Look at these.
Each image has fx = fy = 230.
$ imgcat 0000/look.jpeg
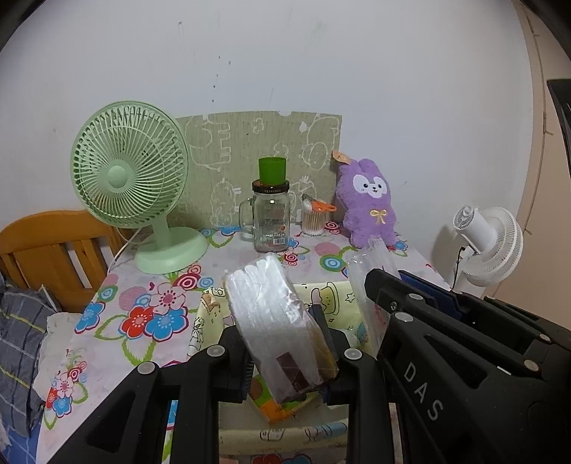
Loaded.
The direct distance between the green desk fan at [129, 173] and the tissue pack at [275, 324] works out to 31.9 cm.
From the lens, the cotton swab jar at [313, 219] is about 52.8 cm away.
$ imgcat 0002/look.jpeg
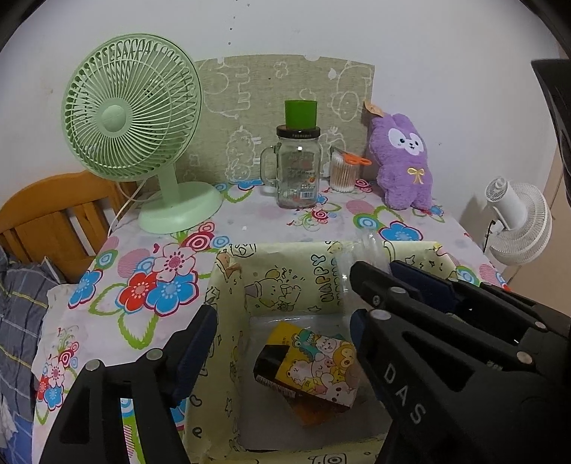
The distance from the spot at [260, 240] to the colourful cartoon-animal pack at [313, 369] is 22.9 cm.
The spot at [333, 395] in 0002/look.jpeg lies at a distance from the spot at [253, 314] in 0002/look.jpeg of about 11.6 cm.
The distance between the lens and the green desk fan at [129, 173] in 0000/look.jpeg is 27.1 cm.
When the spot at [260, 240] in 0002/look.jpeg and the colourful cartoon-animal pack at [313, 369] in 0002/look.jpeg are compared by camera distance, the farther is the spot at [260, 240] in 0002/look.jpeg.
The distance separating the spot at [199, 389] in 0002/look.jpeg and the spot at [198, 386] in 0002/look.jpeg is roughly 0.2 cm.
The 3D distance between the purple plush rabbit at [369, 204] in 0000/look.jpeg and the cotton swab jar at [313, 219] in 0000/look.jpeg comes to 13.4 cm.
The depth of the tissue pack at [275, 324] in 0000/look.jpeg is 7.6 cm.
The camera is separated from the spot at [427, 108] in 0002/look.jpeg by 43.7 cm.
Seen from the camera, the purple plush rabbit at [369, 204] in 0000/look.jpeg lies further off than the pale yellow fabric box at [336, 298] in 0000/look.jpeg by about 24.1 cm.
